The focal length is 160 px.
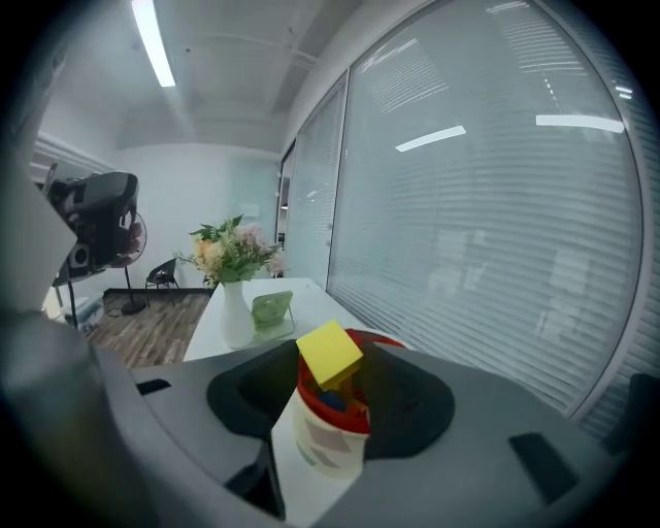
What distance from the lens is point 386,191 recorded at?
0.542 metres

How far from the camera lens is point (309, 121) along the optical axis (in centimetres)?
127.8

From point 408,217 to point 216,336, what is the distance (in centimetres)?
73.0

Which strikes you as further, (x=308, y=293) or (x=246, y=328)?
(x=308, y=293)

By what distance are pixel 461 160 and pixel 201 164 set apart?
3163 mm

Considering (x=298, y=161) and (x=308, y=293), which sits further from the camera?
(x=298, y=161)

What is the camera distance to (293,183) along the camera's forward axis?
1622 mm

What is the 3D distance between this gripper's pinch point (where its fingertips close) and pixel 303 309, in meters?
0.583

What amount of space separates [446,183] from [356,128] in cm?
62.4

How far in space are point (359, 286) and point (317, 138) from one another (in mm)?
1248

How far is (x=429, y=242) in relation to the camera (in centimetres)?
40.7

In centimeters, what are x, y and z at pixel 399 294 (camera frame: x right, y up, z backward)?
(23.5, -10.1, -50.2)

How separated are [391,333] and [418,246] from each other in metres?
0.323

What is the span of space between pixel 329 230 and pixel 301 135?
1.471m

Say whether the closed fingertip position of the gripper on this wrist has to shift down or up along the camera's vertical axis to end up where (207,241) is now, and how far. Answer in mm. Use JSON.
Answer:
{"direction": "up", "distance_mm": 111}

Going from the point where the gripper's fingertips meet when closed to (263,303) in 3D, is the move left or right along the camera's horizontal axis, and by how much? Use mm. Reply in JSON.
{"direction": "left", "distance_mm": 194}

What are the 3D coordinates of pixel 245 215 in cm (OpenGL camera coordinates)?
(-138.5, 81.8, -229.1)

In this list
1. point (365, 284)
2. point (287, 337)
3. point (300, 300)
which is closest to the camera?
point (287, 337)

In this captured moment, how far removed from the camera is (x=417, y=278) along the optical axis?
1.459 feet

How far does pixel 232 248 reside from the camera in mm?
313

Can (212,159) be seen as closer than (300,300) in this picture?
No

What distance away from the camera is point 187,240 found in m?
1.942

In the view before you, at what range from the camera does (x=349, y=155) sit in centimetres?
73.5

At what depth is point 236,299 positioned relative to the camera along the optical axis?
1.210 ft

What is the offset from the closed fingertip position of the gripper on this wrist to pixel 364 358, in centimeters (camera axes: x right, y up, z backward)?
(2.9, -0.7, 1.6)

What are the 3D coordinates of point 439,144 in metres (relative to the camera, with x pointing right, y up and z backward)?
(0.325, 0.358, -0.336)

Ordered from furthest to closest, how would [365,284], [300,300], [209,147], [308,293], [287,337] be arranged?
[209,147]
[308,293]
[300,300]
[365,284]
[287,337]
